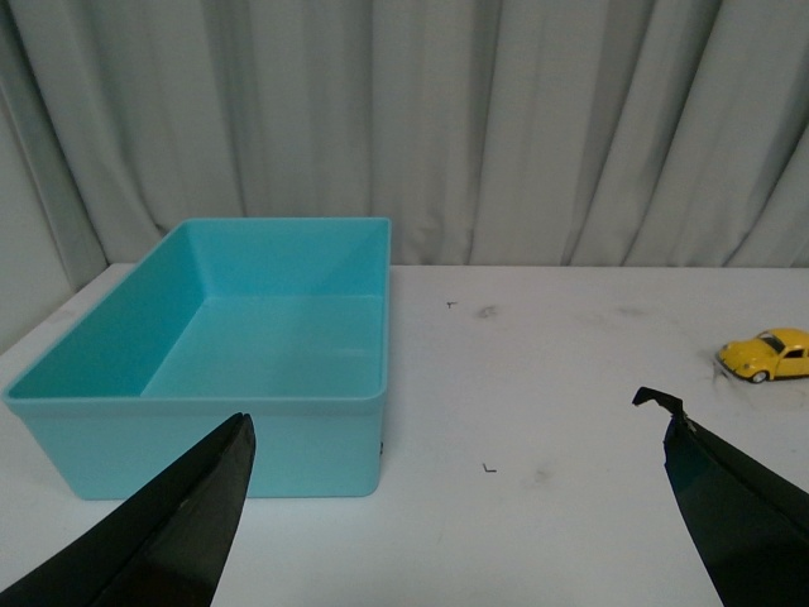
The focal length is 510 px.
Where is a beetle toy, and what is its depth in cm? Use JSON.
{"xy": [766, 353], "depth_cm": 49.6}
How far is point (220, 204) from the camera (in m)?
0.624
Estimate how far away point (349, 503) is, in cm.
38.4
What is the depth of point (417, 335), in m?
0.587
